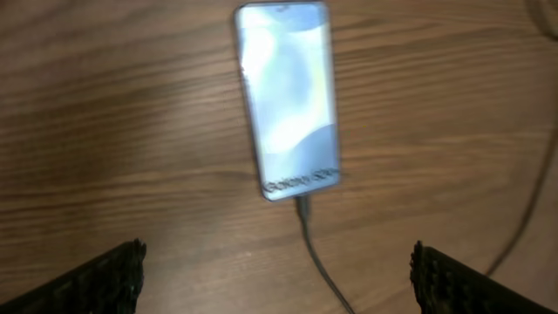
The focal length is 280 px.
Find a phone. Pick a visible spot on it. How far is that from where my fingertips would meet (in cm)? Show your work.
Where the fingertips would meet: at (276, 258), depth ≈ 9.5 cm
Phone: at (285, 61), depth ≈ 22.5 cm
Forward = object depth − fingertip depth = 22.5 − 9.5 = 13.0 cm
Right of the fingertips ≈ 0.6 cm
Down from the fingertips ≈ -11.0 cm
Distance = √(forward² + right² + down²) = √(13.0² + 0.6² + (-11.0)²) = 17.0 cm
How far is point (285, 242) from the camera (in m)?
0.266
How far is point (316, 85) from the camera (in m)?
0.238
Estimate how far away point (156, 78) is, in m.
0.202
